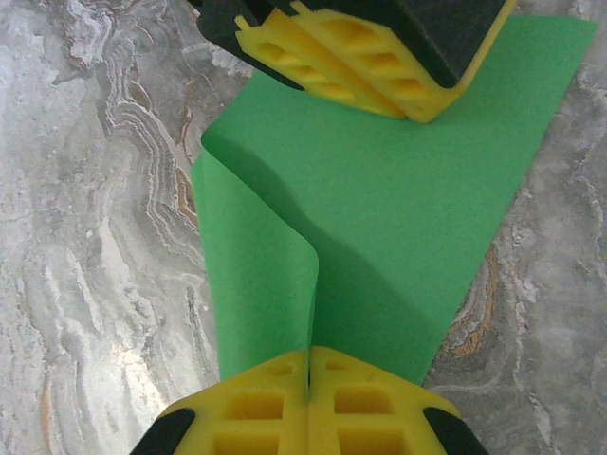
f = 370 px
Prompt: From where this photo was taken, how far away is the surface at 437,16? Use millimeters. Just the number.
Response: 67

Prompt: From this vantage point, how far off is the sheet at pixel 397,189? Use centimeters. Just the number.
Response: 11

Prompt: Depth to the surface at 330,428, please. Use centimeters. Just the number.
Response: 6

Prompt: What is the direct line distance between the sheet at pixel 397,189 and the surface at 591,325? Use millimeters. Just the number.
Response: 63

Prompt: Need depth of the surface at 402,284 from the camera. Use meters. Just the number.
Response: 0.11

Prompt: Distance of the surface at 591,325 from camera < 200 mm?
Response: yes

